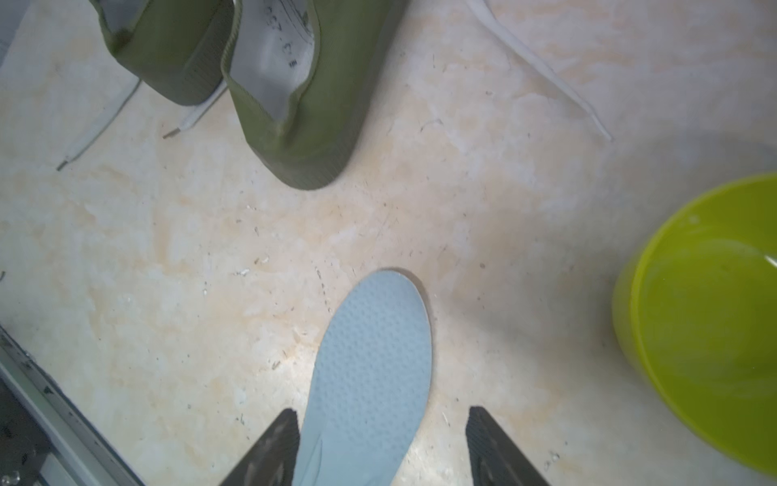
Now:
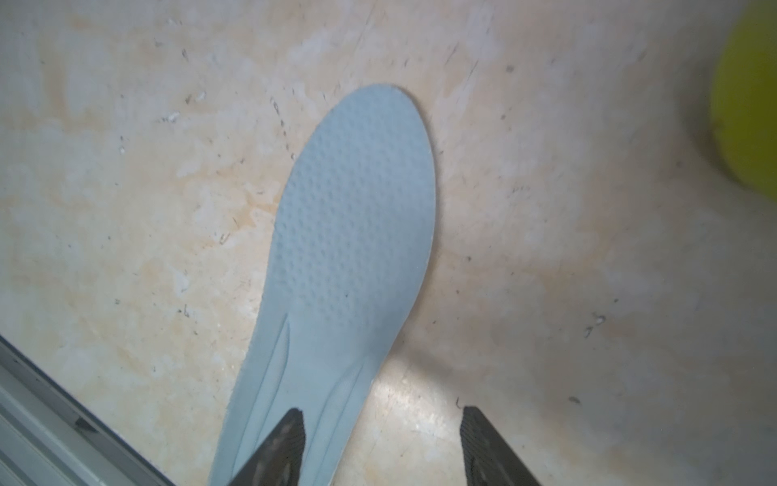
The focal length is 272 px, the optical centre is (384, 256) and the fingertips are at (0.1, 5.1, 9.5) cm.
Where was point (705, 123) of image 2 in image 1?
[611, 323]
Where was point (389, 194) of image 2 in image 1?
[398, 347]
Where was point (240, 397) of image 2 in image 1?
out of view
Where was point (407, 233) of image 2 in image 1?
[411, 377]
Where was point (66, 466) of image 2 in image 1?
out of view
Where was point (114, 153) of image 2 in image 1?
[199, 293]
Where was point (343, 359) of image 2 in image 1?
[362, 473]
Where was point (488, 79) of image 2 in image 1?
[468, 272]
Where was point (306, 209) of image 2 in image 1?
[338, 353]
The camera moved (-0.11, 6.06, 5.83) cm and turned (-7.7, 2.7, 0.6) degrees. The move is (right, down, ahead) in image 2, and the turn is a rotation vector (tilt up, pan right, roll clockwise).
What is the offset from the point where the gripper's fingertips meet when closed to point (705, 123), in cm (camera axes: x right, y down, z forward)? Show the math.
Match in image 1: (611, 323)
Lens distortion: small, but non-square pixels can throw off triangulation
Depth by eye ≈ 11.0 cm
Right of the camera ≈ 13.0 cm
Down from the camera ≈ -5.0 cm
Offset = (right, down, depth) − fingertips = (13.0, -5.0, 11.0) − (0.1, 5.1, 9.5) = (12.9, -10.1, 1.5) cm
Between the fingers? no
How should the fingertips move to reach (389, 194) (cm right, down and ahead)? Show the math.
Match in image 1: (398, 347)
Lens distortion: small, but non-square pixels can throw off triangulation
Depth by eye ≈ 13.4 cm
Right of the camera ≈ 0.3 cm
Down from the camera ≈ -2.8 cm
Offset = (right, down, depth) − fingertips = (0.3, -2.8, 13.4) − (0.1, 5.1, 9.5) = (0.2, -7.9, 3.9) cm
Between the fingers? no
